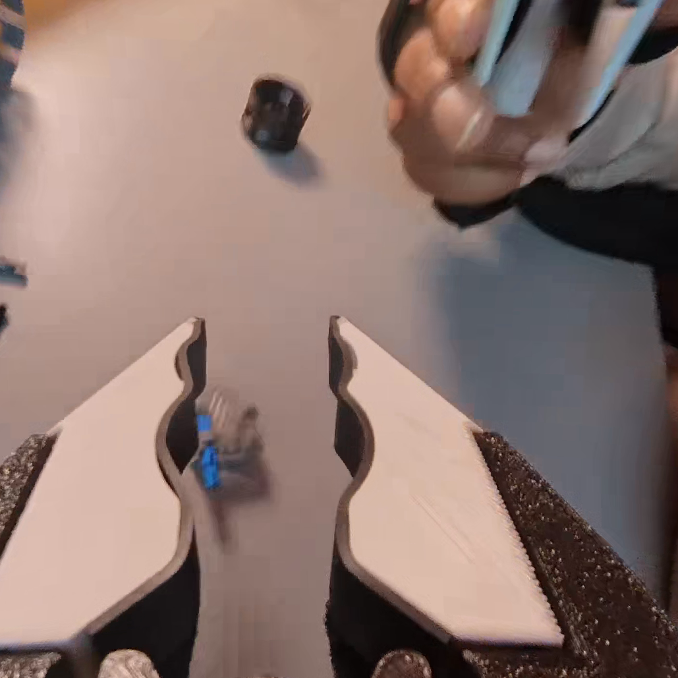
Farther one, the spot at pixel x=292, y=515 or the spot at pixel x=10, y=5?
spot at pixel x=10, y=5
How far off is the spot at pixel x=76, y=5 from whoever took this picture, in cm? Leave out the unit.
26.4
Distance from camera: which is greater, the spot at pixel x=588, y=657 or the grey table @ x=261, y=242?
grey table @ x=261, y=242
